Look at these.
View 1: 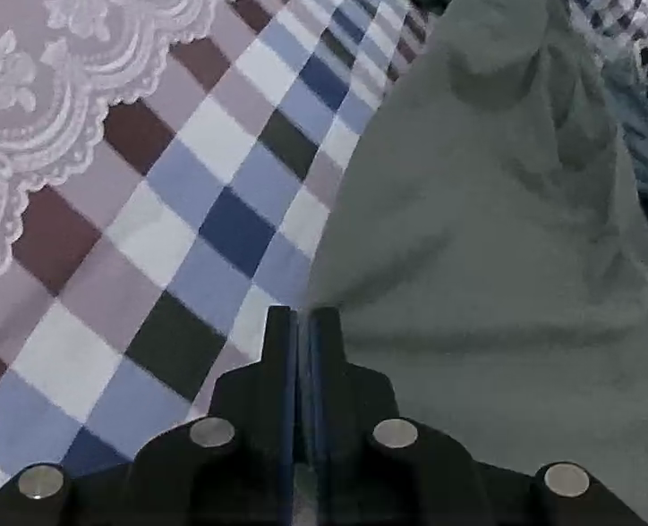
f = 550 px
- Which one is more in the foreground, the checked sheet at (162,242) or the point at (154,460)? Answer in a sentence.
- The point at (154,460) is nearer.
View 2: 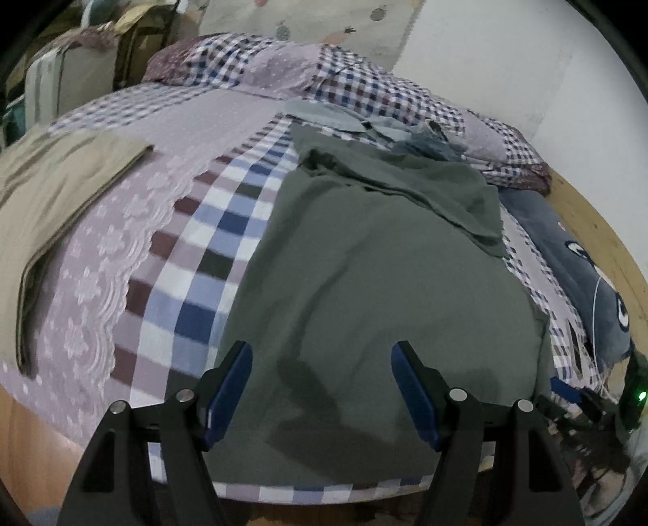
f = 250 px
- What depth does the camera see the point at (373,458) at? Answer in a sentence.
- I'd estimate 0.148 meters.
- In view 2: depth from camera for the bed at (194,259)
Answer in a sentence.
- It's 0.168 meters away.
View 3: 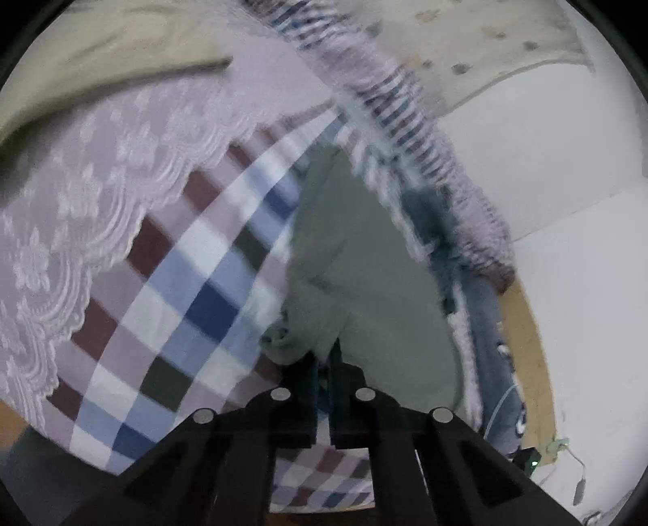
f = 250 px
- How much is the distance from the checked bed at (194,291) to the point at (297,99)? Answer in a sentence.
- The distance is about 0.365 meters.
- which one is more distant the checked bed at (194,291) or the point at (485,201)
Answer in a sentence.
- The point at (485,201) is farther.
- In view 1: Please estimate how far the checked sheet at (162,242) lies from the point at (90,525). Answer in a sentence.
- The distance is about 0.109 meters.
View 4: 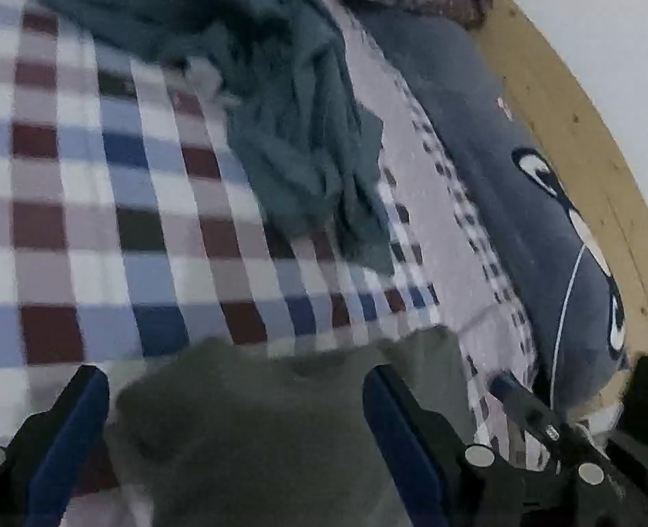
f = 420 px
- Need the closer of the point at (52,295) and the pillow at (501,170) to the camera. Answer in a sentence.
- The closer one is the point at (52,295).
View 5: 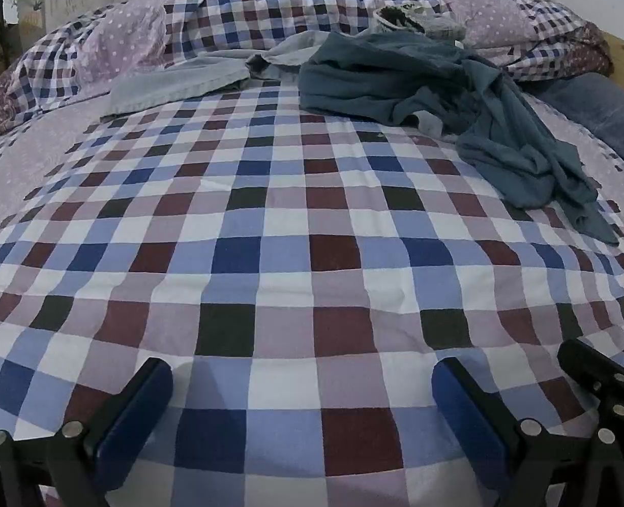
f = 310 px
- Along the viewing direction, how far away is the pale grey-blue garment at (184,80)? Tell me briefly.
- About 0.383 meters from the camera.
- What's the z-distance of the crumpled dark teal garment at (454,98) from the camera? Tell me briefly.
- 0.261 meters.
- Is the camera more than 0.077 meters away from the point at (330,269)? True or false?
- True.
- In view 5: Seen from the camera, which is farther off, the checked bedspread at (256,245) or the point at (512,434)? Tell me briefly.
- The checked bedspread at (256,245).
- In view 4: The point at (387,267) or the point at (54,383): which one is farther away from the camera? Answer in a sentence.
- That's the point at (387,267).
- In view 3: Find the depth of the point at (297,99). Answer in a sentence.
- The camera is 0.323 meters from the point at (297,99).
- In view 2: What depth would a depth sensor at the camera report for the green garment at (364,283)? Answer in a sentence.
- It's roughly 0.204 meters from the lens.
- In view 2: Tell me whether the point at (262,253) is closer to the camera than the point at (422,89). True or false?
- True.
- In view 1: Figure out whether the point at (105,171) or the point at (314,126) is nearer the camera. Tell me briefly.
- Looks like the point at (105,171).
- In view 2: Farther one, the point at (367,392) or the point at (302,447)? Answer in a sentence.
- That would be the point at (367,392).
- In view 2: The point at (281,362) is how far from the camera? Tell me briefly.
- 0.153 meters from the camera.
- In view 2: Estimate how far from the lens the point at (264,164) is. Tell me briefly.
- Maybe 0.276 meters.
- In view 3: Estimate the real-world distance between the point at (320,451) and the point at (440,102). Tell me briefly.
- Somewhere around 1.455 meters.
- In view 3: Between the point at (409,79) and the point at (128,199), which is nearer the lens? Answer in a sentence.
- The point at (128,199) is in front.
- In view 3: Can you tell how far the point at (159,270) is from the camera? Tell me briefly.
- About 0.098 meters from the camera.
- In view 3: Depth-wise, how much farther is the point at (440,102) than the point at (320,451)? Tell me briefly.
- By about 0.782 meters.
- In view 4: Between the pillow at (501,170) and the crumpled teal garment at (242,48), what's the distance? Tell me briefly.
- ~0.638 meters
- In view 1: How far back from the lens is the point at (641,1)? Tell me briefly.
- Around 0.754 meters.
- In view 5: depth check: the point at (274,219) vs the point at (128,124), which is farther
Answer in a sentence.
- I think the point at (128,124).
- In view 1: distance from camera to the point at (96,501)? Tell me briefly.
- Maybe 0.071 meters.
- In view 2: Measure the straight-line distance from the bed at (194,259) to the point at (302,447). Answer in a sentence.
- They're about 0.153 meters apart.
